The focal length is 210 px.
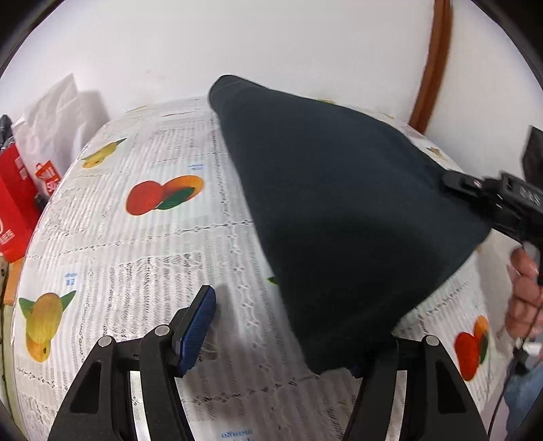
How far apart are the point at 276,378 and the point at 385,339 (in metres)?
0.061

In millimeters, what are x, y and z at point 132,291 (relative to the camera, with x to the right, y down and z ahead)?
(-92, 39, 116)

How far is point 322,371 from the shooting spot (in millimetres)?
89

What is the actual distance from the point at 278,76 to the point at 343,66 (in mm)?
194

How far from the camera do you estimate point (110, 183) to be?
0.184m

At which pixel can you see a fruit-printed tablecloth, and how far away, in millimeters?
[142, 257], 133 millimeters

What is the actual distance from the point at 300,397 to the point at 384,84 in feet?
2.517

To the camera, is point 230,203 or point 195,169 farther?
point 195,169

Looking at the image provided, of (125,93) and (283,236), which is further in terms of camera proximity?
(125,93)

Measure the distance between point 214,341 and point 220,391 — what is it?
0.099 ft

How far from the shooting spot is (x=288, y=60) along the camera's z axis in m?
0.379

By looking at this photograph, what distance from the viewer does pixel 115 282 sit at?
117mm

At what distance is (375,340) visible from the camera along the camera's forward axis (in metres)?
0.070

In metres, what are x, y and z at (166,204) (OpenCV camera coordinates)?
(-0.091, -0.027, 0.170)

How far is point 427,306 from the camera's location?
123 mm

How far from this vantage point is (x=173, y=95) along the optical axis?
379mm

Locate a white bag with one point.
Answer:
(57, 125)

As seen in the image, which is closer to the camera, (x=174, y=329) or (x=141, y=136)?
(x=174, y=329)

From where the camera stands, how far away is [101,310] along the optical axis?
102 millimetres
